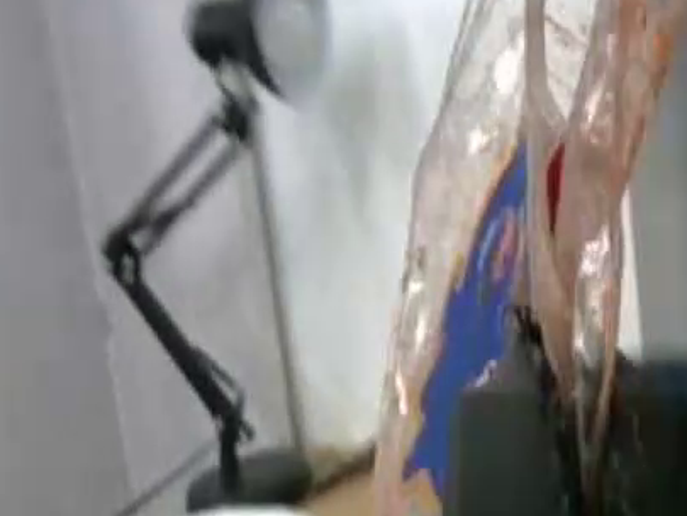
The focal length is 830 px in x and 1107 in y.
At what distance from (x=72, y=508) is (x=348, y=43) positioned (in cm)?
73.1

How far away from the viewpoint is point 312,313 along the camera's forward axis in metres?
1.167

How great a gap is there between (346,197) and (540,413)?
0.979m

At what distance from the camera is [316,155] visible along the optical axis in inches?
44.18

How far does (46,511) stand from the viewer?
1.349 m

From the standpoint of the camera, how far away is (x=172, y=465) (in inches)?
53.78

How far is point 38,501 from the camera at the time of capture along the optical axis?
1.342m

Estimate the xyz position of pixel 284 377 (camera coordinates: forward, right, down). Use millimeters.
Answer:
(1190, -79, 128)

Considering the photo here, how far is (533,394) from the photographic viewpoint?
117mm

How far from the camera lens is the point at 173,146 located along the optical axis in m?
1.263

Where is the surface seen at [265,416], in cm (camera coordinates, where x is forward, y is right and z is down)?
(120.2, -10.6, 17.1)

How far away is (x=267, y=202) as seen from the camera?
3.947 feet

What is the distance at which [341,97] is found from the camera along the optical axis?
1074 mm

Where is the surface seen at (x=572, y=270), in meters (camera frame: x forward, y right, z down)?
(0.127, 0.036, 0.001)
